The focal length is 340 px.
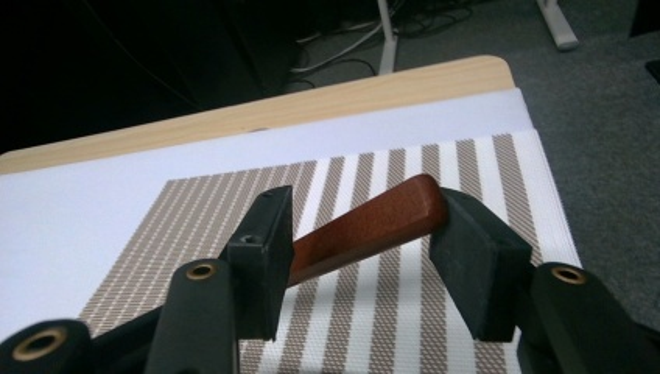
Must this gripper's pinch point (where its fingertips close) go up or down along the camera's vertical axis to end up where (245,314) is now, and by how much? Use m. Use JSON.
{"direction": "down", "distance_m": 0.022}

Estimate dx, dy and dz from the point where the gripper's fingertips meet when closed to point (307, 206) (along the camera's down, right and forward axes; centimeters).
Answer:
(0.7, -2.4, 12.5)

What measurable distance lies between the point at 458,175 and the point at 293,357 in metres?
0.14

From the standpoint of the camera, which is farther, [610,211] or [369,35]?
[369,35]

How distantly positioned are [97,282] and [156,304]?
0.230 ft

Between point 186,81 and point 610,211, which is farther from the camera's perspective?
point 186,81

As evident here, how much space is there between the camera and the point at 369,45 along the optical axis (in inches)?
75.02

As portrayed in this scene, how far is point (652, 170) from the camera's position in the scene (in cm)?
92.5

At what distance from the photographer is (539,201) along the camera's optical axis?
0.603 ft

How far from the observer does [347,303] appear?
17.9 cm

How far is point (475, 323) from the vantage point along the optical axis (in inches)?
3.03

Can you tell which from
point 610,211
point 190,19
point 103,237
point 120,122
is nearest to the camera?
point 103,237

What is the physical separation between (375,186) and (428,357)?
11.1 cm

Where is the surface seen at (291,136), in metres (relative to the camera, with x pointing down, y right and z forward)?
(-0.045, -0.033, 0.301)

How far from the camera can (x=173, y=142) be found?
1.322 ft

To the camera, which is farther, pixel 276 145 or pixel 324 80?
pixel 324 80

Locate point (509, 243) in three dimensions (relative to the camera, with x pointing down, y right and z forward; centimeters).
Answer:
(1.2, 3.7, 7.0)

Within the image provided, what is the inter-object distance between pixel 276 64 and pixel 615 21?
1.49m

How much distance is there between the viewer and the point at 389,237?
0.09 metres

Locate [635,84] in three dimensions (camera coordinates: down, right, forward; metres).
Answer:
(-0.346, 1.041, 1.143)

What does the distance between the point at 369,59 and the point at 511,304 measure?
187.0 centimetres

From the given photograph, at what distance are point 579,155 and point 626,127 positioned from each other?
0.18m

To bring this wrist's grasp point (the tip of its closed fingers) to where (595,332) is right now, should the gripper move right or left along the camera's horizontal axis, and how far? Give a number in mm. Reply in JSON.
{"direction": "right", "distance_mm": 33}

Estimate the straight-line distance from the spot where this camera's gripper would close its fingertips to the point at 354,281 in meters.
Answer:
0.09

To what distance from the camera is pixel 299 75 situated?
1920 millimetres

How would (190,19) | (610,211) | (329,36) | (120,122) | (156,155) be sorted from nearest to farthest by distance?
1. (156,155)
2. (610,211)
3. (190,19)
4. (120,122)
5. (329,36)

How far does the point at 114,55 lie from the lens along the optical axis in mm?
1297
